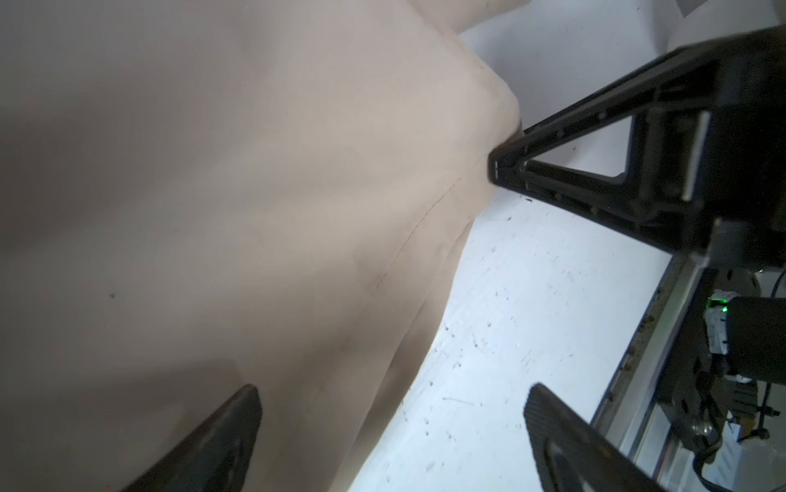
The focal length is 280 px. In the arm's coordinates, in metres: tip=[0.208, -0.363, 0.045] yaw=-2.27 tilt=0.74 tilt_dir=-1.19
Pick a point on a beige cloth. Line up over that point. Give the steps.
Beige cloth: pixel (247, 190)
Where the gripper would land: (358, 372)
Error right in the image: about -0.051 m
Error up in the image: about 0.073 m
Image right, in the arm's axes = (cos(yaw), sin(yaw)) = (cos(-2.27), sin(-2.27)) = (-0.644, -0.765)
Image up, in the arm's axes = (-sin(yaw), cos(yaw)) = (0.765, -0.644)
Move = error right * image right + error up * image up = -0.051 * (-0.644, -0.765) + 0.073 * (0.765, -0.644) = (0.089, -0.008) m
New position = tip + move = (0.208, -0.363) + (0.089, -0.008) = (0.297, -0.371) m
Distance to move = sqrt(0.089^2 + (-0.008)^2) = 0.089 m
Already lined up (within 0.02 m)? 0.089 >= 0.02, so no
